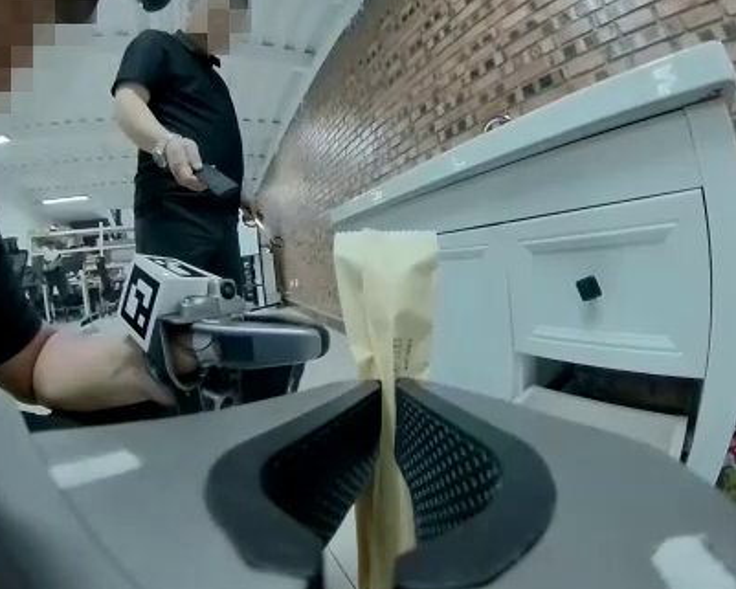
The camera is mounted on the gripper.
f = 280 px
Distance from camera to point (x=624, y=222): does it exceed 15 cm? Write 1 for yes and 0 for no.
1

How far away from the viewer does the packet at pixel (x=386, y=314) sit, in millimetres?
115

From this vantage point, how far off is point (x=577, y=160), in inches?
11.0

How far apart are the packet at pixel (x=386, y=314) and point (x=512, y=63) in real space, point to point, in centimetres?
104.2

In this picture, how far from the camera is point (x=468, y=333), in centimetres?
53.6

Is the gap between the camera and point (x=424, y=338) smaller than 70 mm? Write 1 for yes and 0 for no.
0

